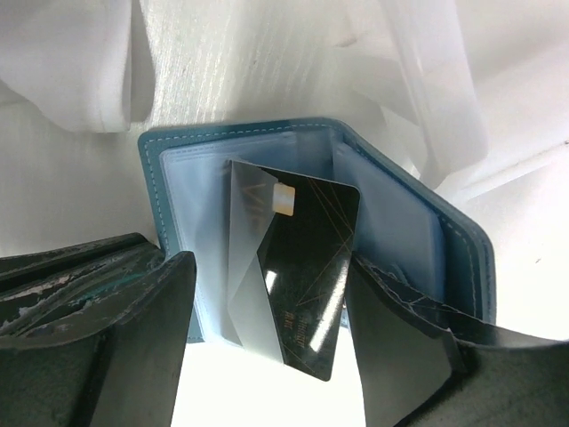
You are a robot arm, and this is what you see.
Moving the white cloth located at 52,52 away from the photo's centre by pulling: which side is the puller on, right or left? left
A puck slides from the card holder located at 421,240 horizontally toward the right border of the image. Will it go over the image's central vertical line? no
